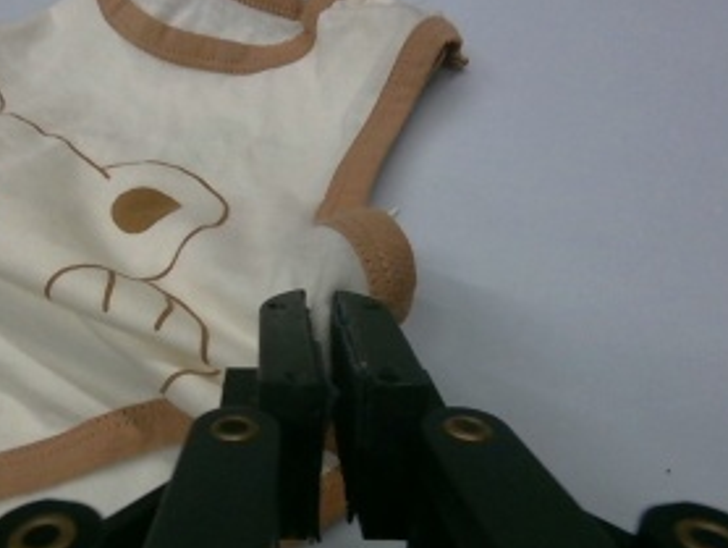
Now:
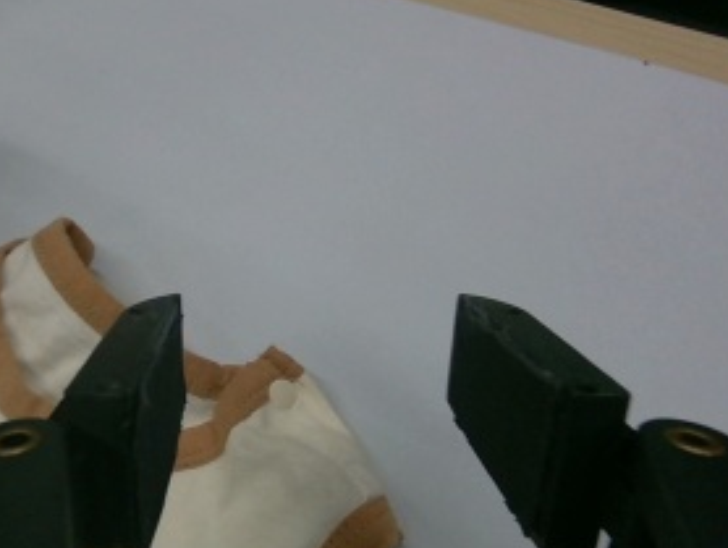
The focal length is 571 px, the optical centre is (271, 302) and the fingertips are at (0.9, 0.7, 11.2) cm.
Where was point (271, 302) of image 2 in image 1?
out of view
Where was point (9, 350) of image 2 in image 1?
[134, 7]
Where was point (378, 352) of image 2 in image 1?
out of view
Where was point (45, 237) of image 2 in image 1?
out of view
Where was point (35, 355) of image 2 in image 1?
[156, 9]
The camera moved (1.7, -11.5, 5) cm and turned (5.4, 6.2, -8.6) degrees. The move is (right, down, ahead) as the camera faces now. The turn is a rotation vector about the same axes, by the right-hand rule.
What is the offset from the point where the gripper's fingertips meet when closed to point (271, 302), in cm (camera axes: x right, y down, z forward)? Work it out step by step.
Same point in image 1: out of view, so can't triangulate
Estimated depth ≈ 20.3 cm
Right of the camera = (x - centre x) × depth / focal length = (271 - 271) × 20.3 / 571 = 0.0 cm
Down from the camera = (y - centre y) × depth / focal length = (302 - 302) × 20.3 / 571 = 0.0 cm
Offset = (right, down, depth) - fingertips = (0.0, 0.0, 20.3) - (0.9, 0.7, 11.2) = (-0.9, -0.7, 9.1) cm
Between the fingers? no
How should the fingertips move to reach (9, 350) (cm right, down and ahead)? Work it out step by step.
Same point in image 1: (134, 7)
Lens distortion: small
Corrected for the turn = (134, 7) rotated by (-5.4, -6.2, 8.6) degrees = (116, 44)
Parallax in y = 44 - 350 = -306 px
Pixels from centre = 44 - 302 = -258 px
Depth = (focal length × move down - pixels from centre × move ahead) / parallax = (571 × (-11.5) - (-258) × 5) / (-306) = (-6566.5 - (-1290)) / (-306) = -5276.5 / (-306) = 17.2 cm
Right of the camera = (x - centre x) × depth / focal length = (9 - 271) × 17.2 / 571 = -7.9 cm
Down from the camera = (y - centre y) × depth / focal length = (350 - 302) × 17.2 / 571 = 1.4 cm
Offset = (right, down, depth) - fingertips = (-7.9, 1.4, 17.2) - (0.9, 0.7, 11.2) = (-8.8, 0.7, 6.0) cm
Between the fingers? no
